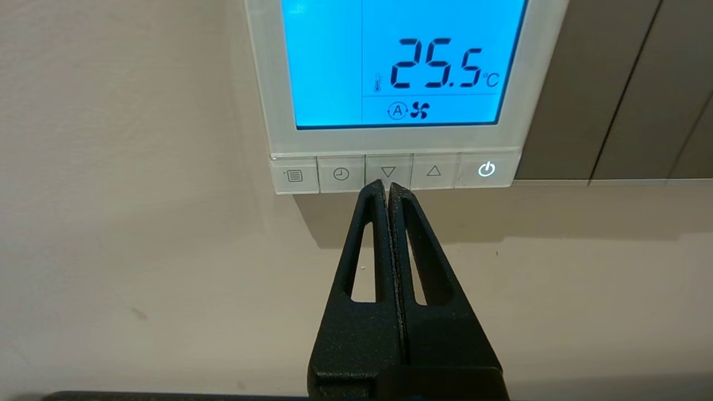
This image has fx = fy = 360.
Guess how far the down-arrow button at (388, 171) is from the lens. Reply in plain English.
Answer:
The depth is 126 millimetres.
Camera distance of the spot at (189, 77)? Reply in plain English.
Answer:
It's 121 millimetres away.
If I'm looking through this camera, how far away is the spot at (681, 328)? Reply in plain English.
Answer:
Roughly 227 millimetres.
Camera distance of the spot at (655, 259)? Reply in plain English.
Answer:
Around 187 millimetres.
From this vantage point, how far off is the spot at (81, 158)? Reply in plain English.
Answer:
138 millimetres or so.
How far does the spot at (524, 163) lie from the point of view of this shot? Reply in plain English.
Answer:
Somewhere near 127 millimetres.
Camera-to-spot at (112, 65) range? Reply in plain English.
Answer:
The camera is 118 millimetres from the spot at (112, 65).
